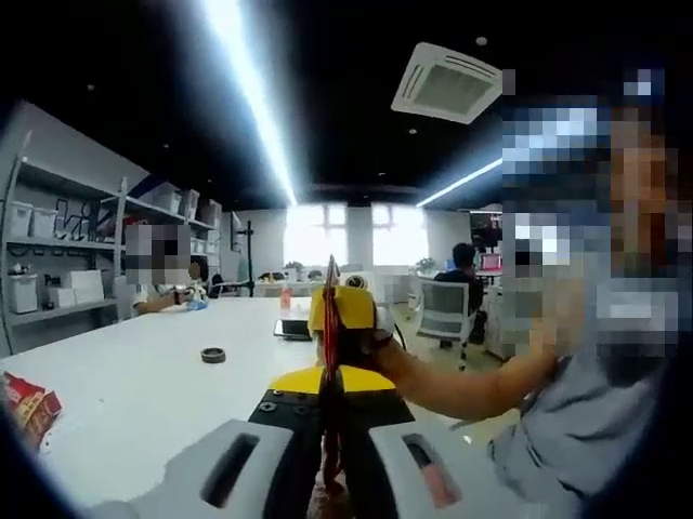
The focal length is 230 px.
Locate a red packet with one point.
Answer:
(27,406)

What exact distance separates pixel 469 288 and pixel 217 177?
13.392 ft

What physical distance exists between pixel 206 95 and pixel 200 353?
2.348 m

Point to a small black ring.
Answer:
(213,355)

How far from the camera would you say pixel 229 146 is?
2587 millimetres

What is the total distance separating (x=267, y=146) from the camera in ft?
8.159

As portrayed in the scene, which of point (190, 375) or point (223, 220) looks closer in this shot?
point (190, 375)

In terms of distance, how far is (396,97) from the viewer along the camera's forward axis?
5.405ft

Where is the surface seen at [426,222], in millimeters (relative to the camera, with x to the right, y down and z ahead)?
(2240, -1014, 5558)

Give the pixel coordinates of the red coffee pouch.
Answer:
[330, 283]

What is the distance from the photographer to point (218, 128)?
7.016 ft

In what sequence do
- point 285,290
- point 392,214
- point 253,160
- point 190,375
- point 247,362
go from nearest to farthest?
1. point 190,375
2. point 247,362
3. point 285,290
4. point 253,160
5. point 392,214

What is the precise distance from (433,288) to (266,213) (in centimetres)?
450.8

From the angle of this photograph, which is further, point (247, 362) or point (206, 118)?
point (206, 118)

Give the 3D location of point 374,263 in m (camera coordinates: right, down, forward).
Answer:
(0.821, 0.045, 5.380)

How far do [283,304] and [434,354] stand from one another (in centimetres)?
186.6

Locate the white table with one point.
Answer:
(141, 389)

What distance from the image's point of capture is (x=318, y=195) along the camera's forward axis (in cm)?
519.0

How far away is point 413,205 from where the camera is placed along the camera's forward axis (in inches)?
220.26

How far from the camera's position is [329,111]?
2.165 meters

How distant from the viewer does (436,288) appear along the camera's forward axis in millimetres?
1983
